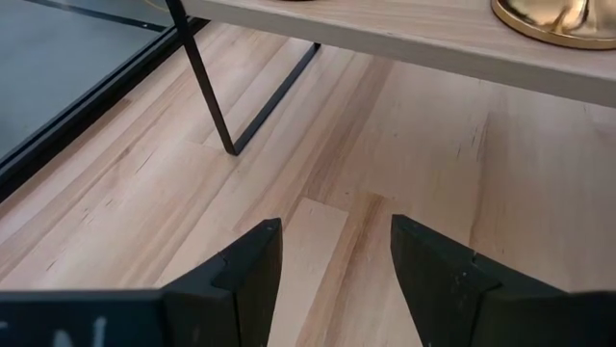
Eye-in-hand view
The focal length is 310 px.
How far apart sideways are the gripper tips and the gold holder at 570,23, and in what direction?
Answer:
right by 100mm
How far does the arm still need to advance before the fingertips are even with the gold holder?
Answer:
49mm
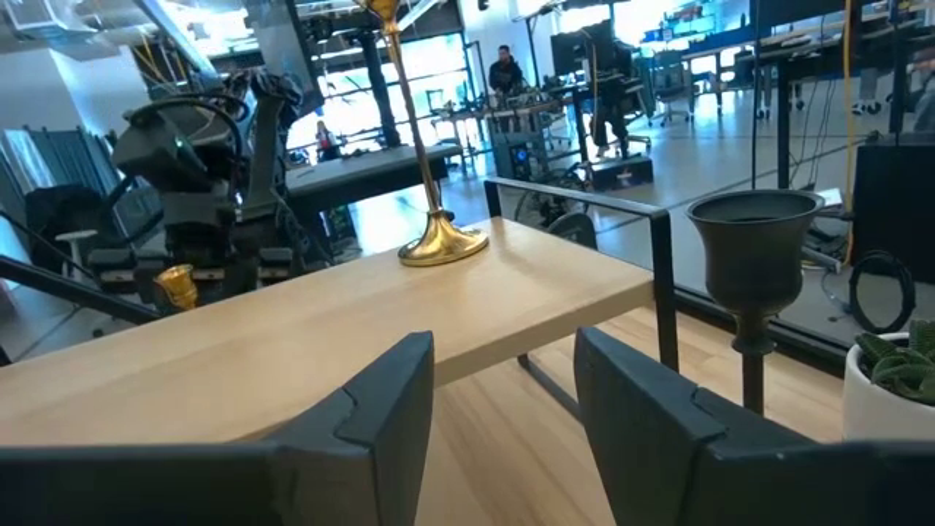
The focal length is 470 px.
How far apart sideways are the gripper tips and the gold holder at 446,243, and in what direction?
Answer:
left by 23mm
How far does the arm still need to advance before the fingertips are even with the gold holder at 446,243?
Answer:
219mm
